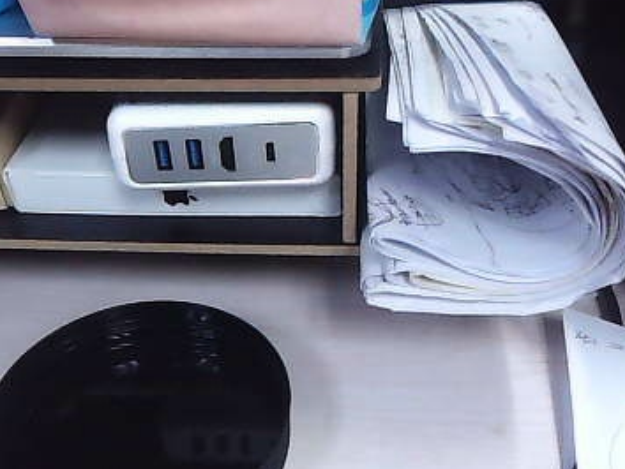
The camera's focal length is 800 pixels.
distance camera to the surface at <558, 126>	23 centimetres
distance camera to the surface at <327, 134>	27 centimetres
distance camera to the surface at <419, 288>	26 centimetres
distance camera to the surface at <126, 20>	24 centimetres
distance camera to the surface at <465, 136>	23 centimetres
distance camera to the surface at <336, 293>	34 centimetres
3D distance between the surface at <336, 293> and the surface at <419, 288>	8 centimetres
